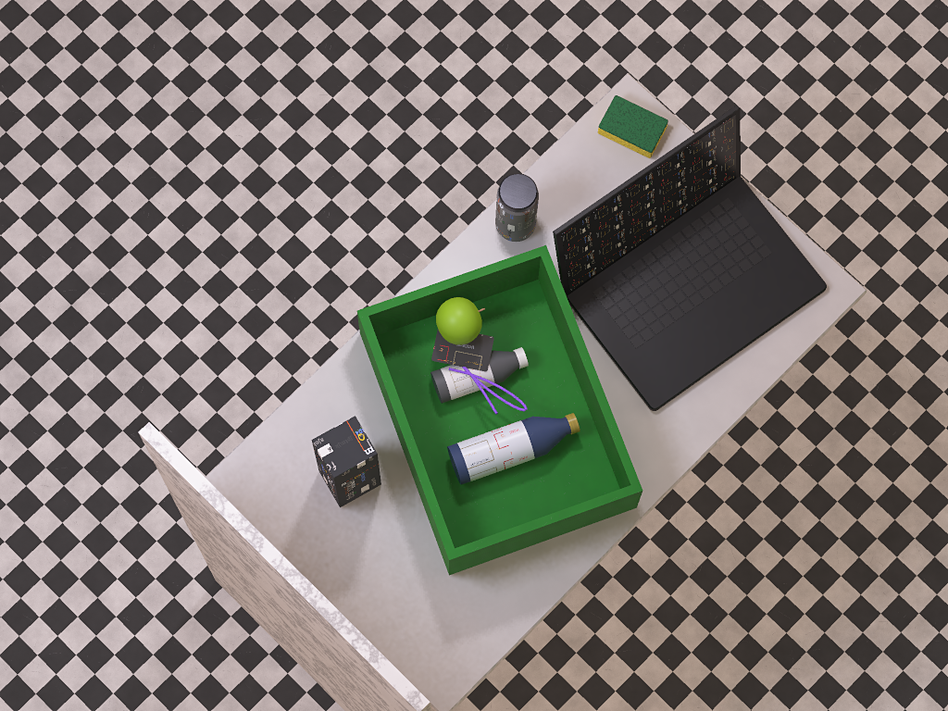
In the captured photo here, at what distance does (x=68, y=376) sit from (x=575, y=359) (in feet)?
3.830

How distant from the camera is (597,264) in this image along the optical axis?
3.655 metres

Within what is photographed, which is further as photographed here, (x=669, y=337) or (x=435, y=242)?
(x=435, y=242)

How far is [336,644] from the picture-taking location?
10.825 feet

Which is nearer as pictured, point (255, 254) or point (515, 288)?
point (515, 288)

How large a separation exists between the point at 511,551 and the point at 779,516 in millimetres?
882

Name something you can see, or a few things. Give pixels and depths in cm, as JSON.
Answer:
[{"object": "card", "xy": [464, 353], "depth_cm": 359.9}, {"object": "bottle", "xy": [466, 384], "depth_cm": 359.9}]

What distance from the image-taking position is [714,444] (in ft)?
11.905

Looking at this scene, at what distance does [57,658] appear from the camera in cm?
421.5

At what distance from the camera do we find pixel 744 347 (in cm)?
366.2

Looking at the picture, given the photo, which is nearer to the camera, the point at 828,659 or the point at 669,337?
the point at 669,337

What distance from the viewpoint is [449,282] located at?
11.702 ft

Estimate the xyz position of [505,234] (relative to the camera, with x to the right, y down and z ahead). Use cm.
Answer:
(4.9, -18.6, 368.5)

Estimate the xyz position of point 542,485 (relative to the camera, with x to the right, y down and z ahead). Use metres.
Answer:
(0.104, 0.196, 3.604)

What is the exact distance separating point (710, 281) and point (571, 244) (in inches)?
10.41

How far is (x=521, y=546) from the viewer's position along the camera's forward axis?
11.678ft

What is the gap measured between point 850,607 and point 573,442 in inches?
34.44

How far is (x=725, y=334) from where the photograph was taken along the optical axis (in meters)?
3.662
